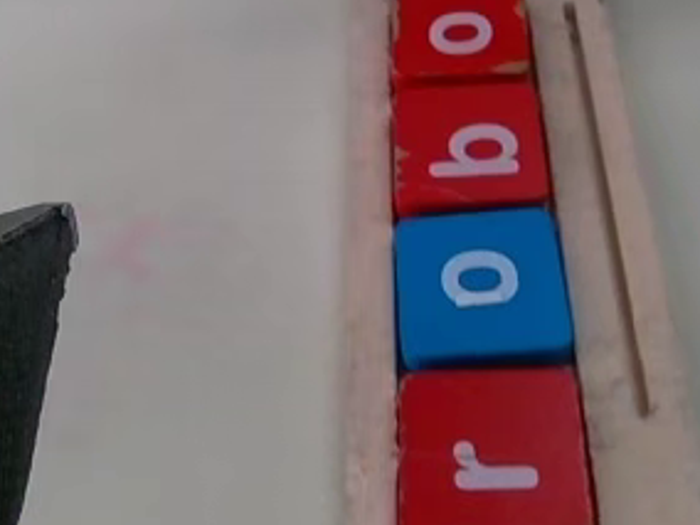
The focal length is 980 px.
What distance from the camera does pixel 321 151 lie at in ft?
0.690

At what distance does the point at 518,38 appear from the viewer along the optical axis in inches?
8.31

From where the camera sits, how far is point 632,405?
17.0 centimetres

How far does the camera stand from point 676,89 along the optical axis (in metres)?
0.212

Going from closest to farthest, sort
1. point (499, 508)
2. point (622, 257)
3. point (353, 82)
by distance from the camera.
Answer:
point (499, 508) → point (622, 257) → point (353, 82)

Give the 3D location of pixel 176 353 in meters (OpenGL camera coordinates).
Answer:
(-0.033, -0.017, -0.185)

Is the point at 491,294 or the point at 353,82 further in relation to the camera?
the point at 353,82

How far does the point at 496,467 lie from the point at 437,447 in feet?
0.033

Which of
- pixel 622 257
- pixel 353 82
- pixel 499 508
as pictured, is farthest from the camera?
pixel 353 82

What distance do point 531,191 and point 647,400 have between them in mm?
46

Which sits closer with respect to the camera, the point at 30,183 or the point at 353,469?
the point at 353,469

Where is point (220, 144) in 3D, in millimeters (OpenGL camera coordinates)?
(-29, 26, -214)

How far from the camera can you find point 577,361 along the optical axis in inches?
6.89

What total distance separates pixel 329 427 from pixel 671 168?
8.9 cm

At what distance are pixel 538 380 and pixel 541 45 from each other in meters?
0.086

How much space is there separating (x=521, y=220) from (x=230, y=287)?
2.29 inches

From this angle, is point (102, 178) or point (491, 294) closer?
point (491, 294)

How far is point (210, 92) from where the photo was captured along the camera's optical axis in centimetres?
22.3

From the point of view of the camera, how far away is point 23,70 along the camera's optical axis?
232 mm

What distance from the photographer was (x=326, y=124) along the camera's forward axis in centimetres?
21.4

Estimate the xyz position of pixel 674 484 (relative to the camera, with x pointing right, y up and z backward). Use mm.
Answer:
(53, -36, -162)

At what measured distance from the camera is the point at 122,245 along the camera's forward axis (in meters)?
0.201

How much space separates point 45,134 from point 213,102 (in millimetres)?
39
